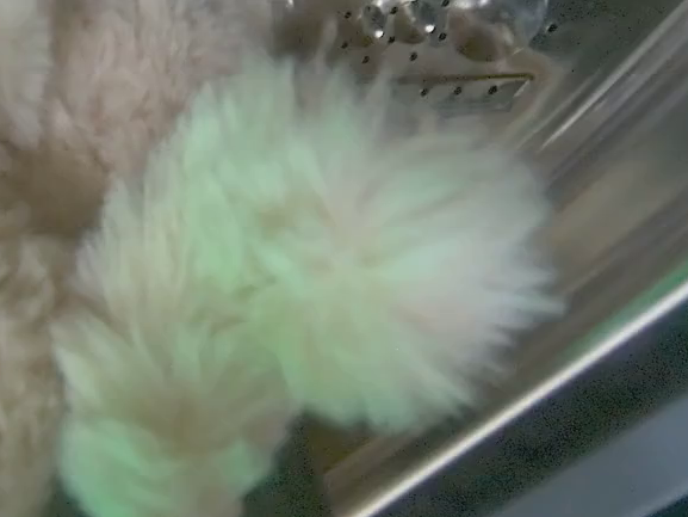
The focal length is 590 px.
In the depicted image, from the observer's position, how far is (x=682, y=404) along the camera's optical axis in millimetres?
87

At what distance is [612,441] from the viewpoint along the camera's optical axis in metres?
0.090

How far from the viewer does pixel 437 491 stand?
0.097m

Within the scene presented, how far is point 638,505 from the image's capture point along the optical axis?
3.47 inches

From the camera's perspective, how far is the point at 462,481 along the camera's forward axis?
96mm

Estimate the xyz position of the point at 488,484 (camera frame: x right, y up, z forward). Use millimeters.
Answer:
(21, -34, 95)

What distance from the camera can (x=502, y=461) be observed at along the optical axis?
94mm

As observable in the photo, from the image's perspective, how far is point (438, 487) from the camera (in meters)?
0.097

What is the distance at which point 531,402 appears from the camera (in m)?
0.094

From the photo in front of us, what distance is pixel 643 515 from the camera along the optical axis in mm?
88
